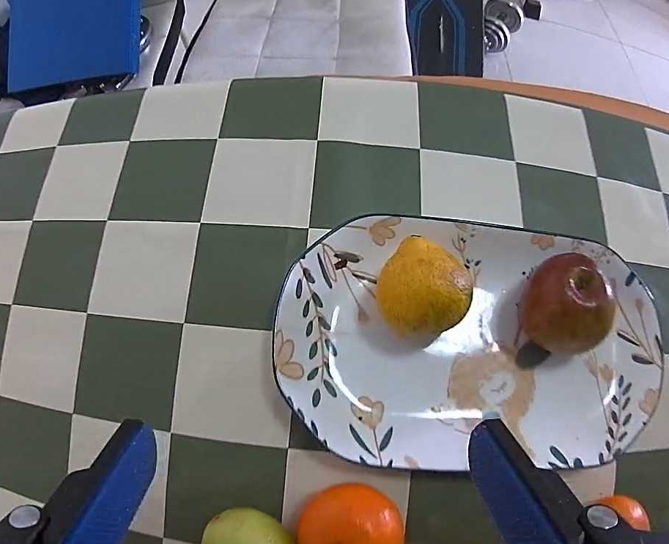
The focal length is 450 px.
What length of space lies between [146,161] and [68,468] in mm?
245

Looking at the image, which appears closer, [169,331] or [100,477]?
[100,477]

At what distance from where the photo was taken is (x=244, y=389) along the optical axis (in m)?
0.279

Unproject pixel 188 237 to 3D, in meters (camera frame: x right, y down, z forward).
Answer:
(-0.105, -0.025, 0.312)

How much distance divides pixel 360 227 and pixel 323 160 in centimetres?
7.5

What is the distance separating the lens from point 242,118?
345 mm

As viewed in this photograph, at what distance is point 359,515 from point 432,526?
0.070 m

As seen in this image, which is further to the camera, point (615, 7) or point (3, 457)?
point (615, 7)

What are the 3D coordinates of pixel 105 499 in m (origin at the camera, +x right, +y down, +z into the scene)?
(-0.049, 0.048, 0.078)

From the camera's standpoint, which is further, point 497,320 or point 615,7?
point 615,7

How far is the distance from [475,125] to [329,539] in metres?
0.319

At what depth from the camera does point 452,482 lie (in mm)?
261

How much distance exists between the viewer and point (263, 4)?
802 millimetres

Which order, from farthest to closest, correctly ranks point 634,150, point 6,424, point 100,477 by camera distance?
point 634,150
point 6,424
point 100,477

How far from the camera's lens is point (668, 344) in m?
0.288

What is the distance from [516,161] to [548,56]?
4.410ft

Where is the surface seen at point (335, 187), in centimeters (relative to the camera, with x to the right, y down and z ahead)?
(0.1, -6.2, 32.5)

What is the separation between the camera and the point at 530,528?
0.070 meters

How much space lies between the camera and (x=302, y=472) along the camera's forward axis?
26.2cm

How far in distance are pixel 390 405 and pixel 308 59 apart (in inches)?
26.34

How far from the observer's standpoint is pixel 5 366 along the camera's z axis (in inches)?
10.98

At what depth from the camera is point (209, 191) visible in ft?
1.062

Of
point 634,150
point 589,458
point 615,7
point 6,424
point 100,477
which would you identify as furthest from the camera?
point 615,7
